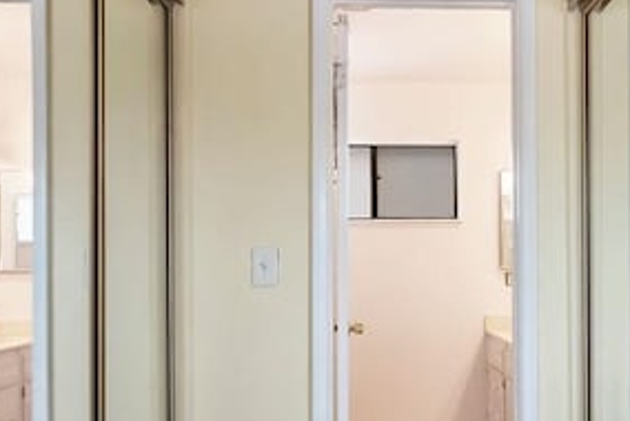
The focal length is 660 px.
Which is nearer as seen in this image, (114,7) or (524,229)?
(114,7)

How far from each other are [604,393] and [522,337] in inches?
12.2

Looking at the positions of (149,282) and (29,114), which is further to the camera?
(149,282)

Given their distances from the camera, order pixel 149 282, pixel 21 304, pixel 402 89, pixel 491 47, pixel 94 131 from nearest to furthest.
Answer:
pixel 21 304 → pixel 94 131 → pixel 149 282 → pixel 491 47 → pixel 402 89

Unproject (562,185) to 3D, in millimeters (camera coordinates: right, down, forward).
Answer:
(797, -82, 2030)

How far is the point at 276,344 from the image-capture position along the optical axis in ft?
6.86

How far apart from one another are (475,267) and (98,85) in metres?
3.18

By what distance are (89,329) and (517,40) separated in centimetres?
153

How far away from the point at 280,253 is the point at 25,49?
1051 millimetres

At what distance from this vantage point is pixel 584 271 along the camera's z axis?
196cm

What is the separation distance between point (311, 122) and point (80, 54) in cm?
82

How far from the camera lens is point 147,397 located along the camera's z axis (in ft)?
5.93

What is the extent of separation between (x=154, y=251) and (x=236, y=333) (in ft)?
1.24

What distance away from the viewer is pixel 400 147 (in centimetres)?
441

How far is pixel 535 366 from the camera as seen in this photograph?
198 cm

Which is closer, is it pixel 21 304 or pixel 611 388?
pixel 21 304

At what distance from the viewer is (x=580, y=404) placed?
193 centimetres

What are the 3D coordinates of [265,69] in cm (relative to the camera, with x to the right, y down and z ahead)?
(-14, -44, 218)

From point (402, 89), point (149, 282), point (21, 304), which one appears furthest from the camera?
point (402, 89)

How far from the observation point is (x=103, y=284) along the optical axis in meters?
1.55

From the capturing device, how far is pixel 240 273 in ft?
6.98

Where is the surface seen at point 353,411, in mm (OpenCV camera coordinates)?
(268, 1349, 4282)

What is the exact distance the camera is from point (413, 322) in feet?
14.0
